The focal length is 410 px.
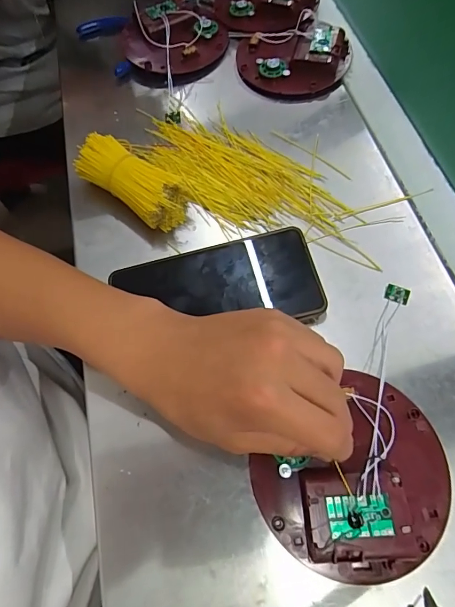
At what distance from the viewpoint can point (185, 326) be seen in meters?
0.257

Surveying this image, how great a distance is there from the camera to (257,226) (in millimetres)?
353

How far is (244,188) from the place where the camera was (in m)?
0.358

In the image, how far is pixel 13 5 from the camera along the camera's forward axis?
1.577 ft

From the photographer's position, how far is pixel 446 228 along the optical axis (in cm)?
33.7

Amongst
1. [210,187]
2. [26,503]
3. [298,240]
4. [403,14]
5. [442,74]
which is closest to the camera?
[26,503]

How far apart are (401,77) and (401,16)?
13.4cm

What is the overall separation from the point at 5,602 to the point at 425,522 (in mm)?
250

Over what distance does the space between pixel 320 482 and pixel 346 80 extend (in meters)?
0.376

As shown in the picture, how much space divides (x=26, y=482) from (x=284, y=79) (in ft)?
1.361

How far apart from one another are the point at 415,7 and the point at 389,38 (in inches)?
2.74

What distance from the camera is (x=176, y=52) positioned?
417 millimetres

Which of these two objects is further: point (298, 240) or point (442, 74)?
point (442, 74)

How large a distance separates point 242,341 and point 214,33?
1.284 feet

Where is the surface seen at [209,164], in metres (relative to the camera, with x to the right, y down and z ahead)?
(-0.018, -0.132, 0.372)

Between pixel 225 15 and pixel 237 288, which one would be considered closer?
pixel 237 288

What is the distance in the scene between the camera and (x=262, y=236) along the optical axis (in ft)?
1.086

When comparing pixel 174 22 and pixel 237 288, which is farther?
pixel 174 22

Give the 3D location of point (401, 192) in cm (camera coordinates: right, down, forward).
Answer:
(15.2, -9.9, 35.5)

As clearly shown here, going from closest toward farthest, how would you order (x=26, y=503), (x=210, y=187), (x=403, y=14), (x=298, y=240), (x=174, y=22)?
(x=26, y=503), (x=298, y=240), (x=210, y=187), (x=174, y=22), (x=403, y=14)

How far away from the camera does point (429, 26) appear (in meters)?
0.648

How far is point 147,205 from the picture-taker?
329 mm

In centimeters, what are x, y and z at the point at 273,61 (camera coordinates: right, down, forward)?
(4.7, -25.1, 40.3)
